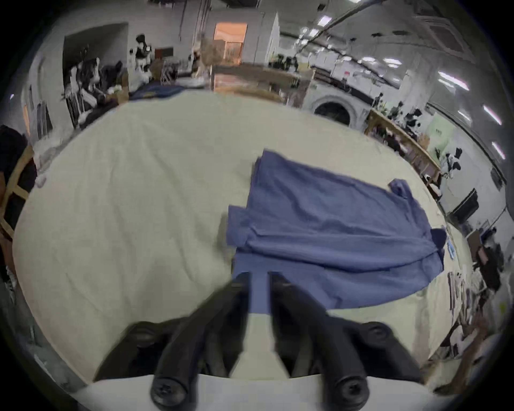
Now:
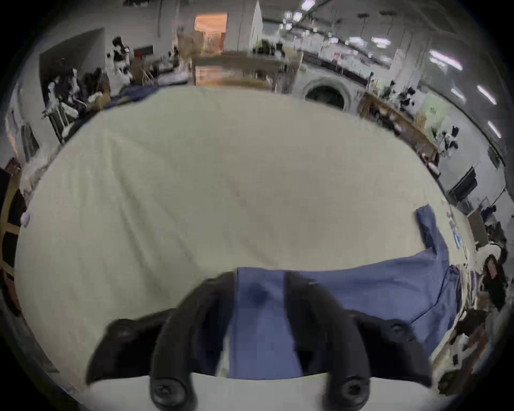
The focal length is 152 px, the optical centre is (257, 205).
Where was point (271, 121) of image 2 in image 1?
[281, 129]
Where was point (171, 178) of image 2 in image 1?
[198, 158]
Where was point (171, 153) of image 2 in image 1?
[198, 141]
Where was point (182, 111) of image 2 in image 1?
[205, 111]
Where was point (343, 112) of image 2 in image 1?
[346, 128]
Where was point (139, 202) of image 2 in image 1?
[169, 171]
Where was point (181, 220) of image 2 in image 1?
[205, 187]
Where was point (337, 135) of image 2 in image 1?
[337, 145]
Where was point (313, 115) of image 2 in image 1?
[318, 128]
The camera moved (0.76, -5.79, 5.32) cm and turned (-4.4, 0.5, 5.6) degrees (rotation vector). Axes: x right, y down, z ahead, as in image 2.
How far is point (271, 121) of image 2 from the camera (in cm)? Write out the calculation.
Match in image 1: (281, 129)
Lens distortion: too large to triangulate
Estimated depth: about 36.8 cm
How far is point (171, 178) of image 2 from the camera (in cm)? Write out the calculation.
Match in image 1: (198, 158)
Lens distortion: too large to triangulate
Estimated depth: about 21.2 cm
